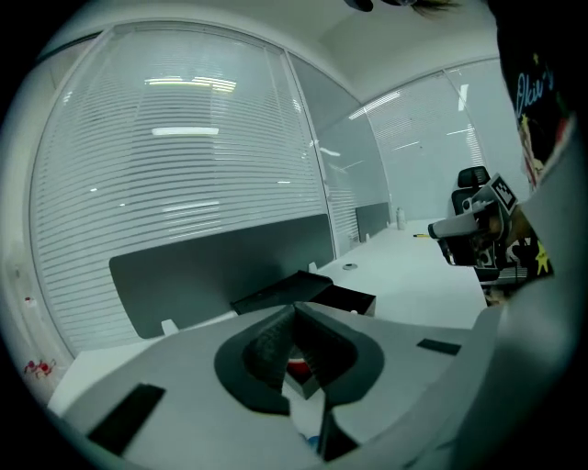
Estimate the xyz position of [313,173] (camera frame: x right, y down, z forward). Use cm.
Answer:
(10.7, -29.3, 64.7)

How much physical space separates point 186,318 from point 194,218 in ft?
0.92

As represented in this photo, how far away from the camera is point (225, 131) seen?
15.73 inches

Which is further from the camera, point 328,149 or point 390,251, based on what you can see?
point 328,149

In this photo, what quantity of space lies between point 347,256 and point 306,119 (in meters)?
0.78

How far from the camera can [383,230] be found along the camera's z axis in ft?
3.56

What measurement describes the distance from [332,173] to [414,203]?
121.6 centimetres

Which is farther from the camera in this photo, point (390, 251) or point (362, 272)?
point (390, 251)

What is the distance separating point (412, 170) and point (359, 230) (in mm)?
1143

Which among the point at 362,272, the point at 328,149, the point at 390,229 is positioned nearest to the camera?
the point at 362,272

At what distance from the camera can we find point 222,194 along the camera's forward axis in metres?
0.40

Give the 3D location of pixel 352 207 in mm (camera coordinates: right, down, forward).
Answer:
(379, -161, 823)

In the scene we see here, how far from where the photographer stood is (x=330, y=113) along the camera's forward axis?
78.8 cm

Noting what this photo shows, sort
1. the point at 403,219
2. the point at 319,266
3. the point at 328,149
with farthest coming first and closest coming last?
the point at 403,219 > the point at 328,149 > the point at 319,266

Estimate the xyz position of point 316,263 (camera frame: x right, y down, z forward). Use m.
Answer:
(0.105, 0.135, 0.581)

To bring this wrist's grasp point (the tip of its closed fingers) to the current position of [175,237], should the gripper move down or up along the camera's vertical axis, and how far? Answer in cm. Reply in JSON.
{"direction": "up", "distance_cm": 4.0}

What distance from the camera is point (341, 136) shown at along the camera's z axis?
2.735ft

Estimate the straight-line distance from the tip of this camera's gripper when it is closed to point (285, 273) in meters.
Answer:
0.38

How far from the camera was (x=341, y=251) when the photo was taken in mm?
722

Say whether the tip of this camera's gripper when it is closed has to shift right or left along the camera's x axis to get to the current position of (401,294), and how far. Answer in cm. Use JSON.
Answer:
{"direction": "right", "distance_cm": 29.1}

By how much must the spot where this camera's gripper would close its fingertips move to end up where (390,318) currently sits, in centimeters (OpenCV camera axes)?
(21.1, 13.6, 13.0)

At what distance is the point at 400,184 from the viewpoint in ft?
4.21

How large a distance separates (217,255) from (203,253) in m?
0.04

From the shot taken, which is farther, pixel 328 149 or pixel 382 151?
pixel 382 151

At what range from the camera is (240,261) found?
0.39 metres

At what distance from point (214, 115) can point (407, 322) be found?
2.681 ft

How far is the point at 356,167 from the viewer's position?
36.18 inches
